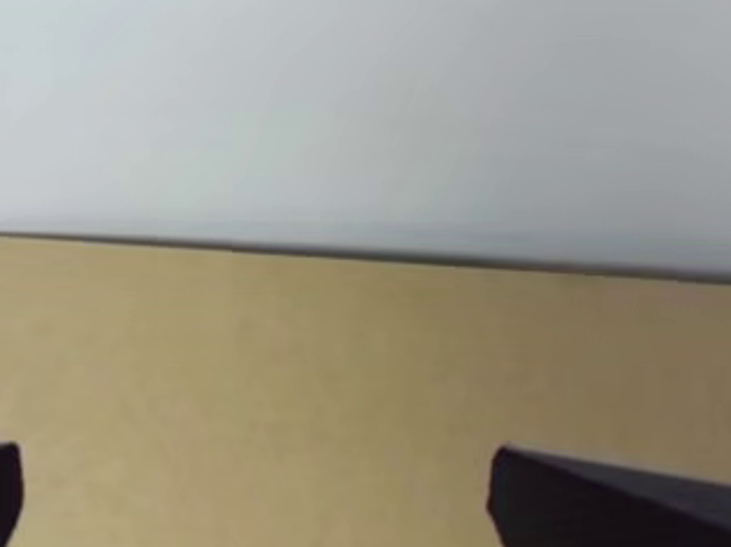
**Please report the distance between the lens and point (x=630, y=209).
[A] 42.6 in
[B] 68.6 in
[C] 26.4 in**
[C]

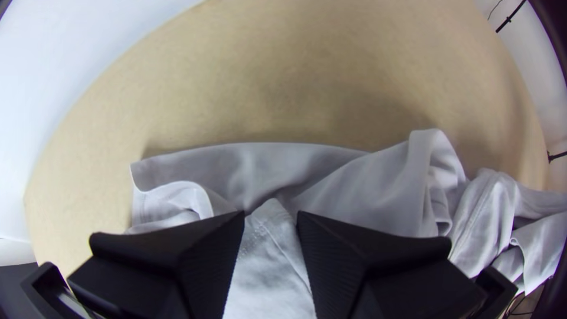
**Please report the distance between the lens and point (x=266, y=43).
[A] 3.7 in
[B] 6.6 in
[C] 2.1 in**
[B]

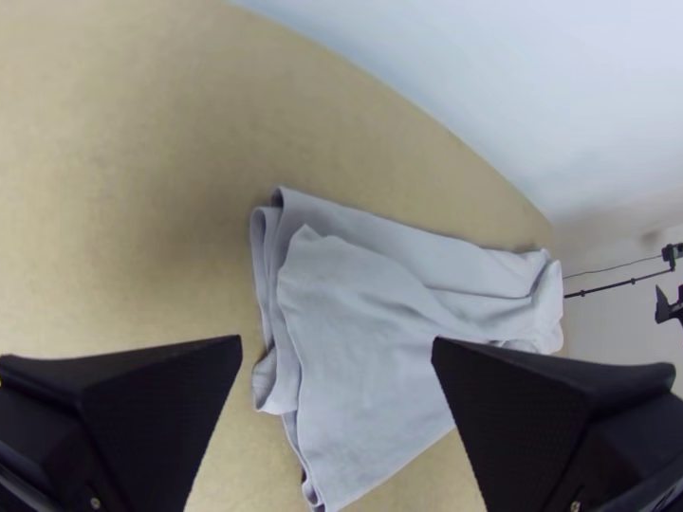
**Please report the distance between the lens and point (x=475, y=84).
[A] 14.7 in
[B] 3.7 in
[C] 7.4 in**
[A]

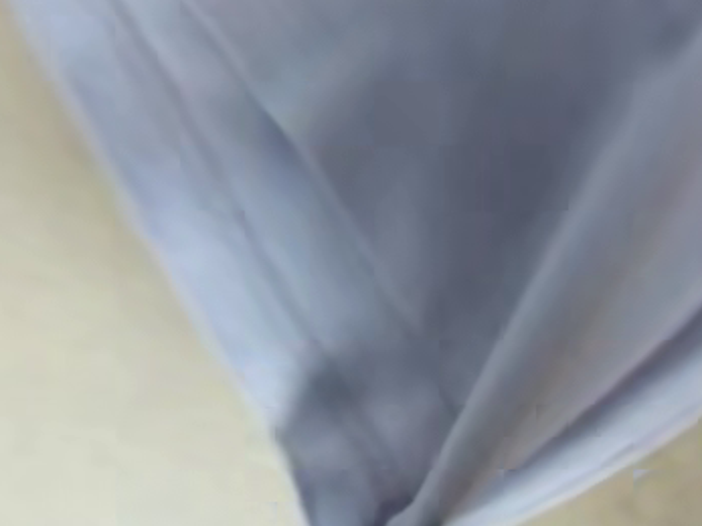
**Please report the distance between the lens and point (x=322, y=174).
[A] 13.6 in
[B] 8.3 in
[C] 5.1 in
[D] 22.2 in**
[C]

